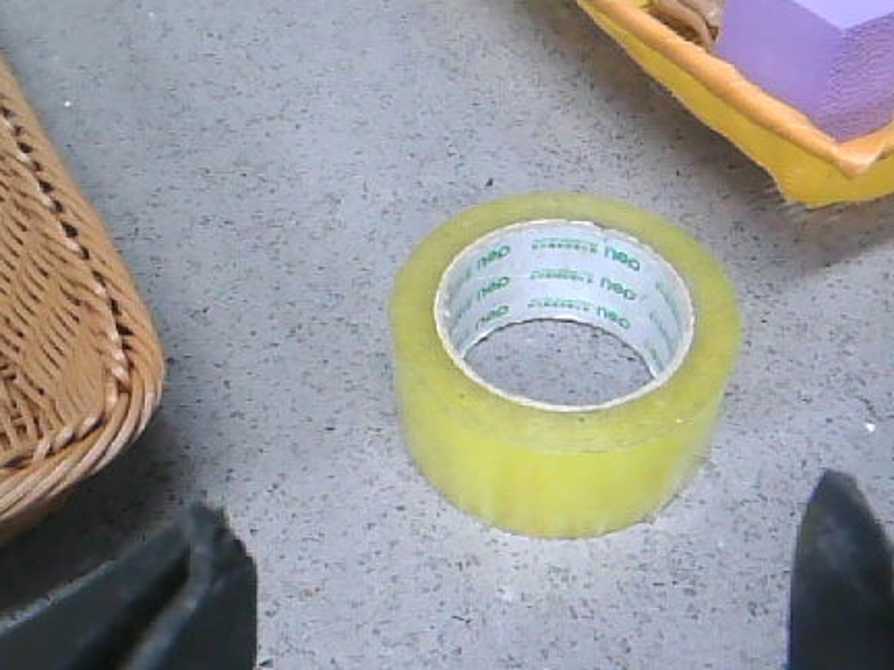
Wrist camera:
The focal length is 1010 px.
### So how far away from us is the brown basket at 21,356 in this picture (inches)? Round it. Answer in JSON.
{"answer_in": 13}

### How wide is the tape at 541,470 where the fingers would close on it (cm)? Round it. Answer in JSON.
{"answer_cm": 10}

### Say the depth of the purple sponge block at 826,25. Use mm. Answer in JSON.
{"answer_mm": 380}

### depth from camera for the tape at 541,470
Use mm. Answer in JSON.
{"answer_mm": 291}

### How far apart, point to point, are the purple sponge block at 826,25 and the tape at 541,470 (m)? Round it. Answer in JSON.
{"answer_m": 0.21}

